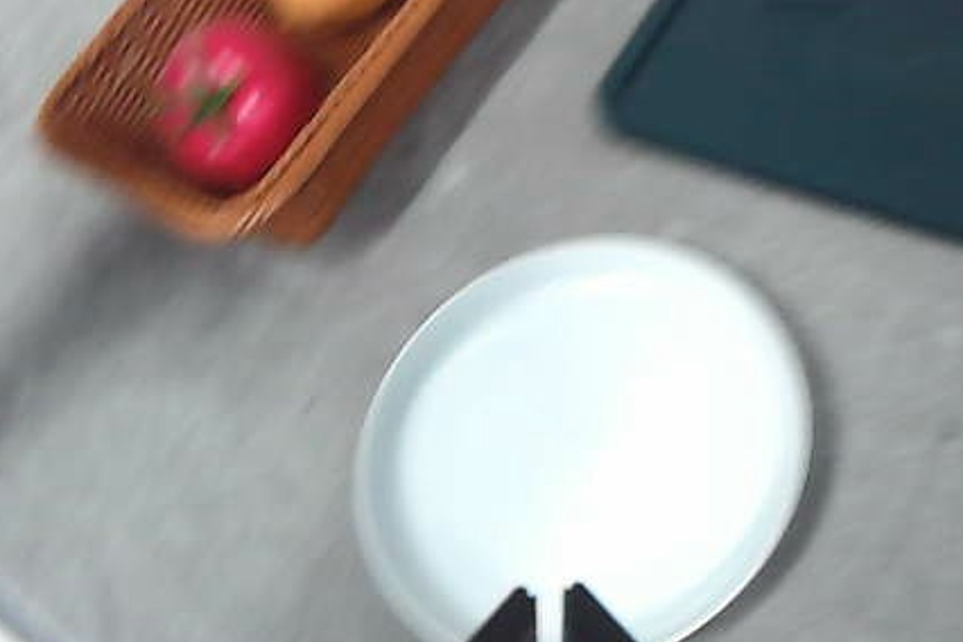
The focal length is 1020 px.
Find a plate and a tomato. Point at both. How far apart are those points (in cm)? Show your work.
Plate: at (595, 421), depth ~ 41.9 cm
Tomato: at (238, 89), depth ~ 50.3 cm
Gap in the image plane ~ 23.5 cm
Depth gap = 50.3 - 41.9 = 8.4 cm
Straight-line distance = sqrt(gap in the image plane**2 + depth gap**2) = sqrt(23.5**2 + 8.4**2) = 25.0 cm
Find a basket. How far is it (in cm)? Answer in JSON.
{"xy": [383, 62], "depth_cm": 47.3}
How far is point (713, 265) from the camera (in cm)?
41.7
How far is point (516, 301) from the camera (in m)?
0.456
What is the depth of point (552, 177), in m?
0.490
